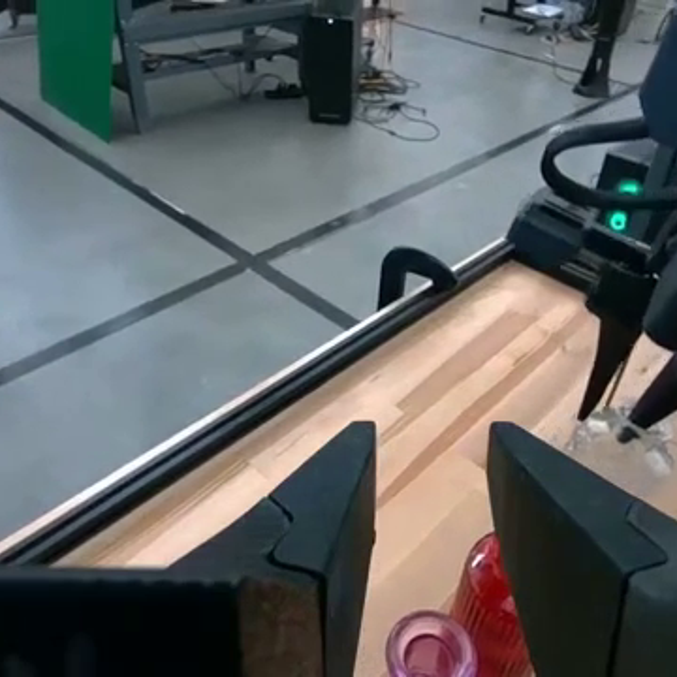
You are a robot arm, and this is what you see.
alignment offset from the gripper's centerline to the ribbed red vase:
Right 1.4 inches and down 6.2 inches
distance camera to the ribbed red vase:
11.1 inches
